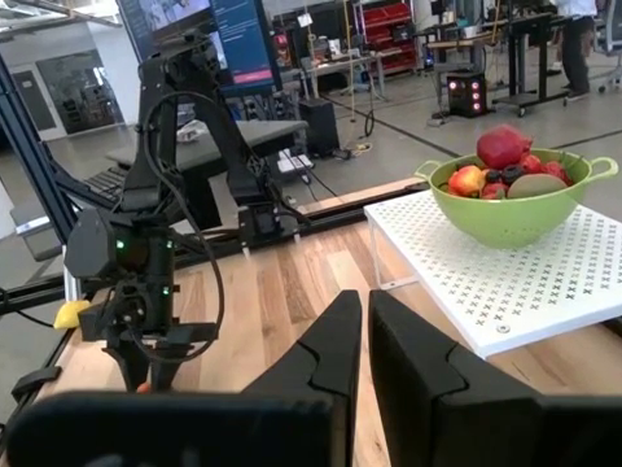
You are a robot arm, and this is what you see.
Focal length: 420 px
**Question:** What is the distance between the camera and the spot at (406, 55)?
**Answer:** 522.5 cm

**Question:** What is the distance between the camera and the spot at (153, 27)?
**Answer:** 124.6 cm

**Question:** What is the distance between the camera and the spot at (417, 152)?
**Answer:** 366.0 cm

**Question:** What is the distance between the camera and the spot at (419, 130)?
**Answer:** 434.1 cm

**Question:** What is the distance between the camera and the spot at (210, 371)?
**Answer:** 56.0 cm

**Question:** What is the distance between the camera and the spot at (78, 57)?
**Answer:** 447.9 cm

